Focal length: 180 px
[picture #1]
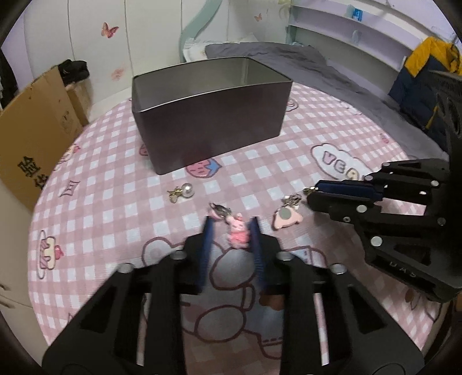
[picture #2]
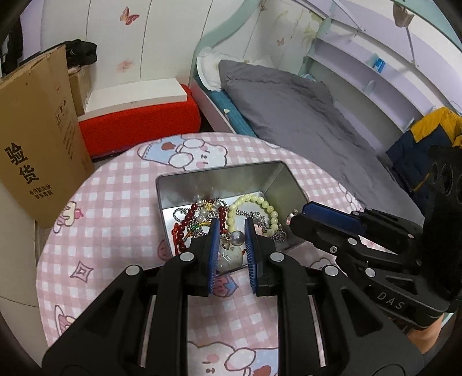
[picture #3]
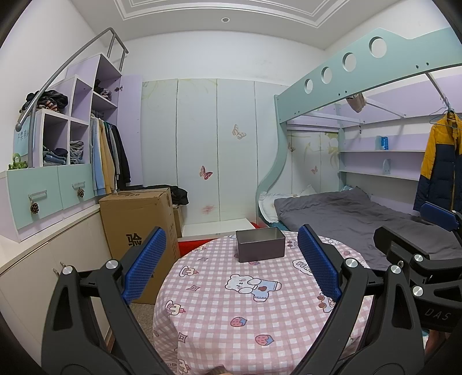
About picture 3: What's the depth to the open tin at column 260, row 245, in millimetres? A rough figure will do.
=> 480 mm
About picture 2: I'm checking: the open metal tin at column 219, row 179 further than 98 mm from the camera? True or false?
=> true
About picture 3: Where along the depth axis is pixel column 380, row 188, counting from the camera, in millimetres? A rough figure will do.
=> 1388 mm
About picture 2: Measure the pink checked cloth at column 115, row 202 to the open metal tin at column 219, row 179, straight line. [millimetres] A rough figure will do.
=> 129 mm
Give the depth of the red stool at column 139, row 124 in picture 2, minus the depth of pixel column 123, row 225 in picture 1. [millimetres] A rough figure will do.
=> 775 mm
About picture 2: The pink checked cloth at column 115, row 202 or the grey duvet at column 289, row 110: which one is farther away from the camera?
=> the grey duvet
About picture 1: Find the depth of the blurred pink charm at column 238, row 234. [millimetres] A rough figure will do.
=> 119 mm
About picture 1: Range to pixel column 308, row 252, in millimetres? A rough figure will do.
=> 114 mm
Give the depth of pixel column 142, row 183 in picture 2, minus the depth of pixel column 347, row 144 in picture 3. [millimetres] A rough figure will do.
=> -1633 mm
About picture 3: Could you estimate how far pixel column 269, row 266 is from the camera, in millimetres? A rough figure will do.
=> 452 mm
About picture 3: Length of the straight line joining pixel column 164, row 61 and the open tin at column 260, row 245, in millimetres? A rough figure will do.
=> 1933 mm
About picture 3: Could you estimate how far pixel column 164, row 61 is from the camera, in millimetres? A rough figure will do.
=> 1499 mm
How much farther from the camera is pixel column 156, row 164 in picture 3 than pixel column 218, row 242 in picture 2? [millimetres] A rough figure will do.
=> 1485 mm
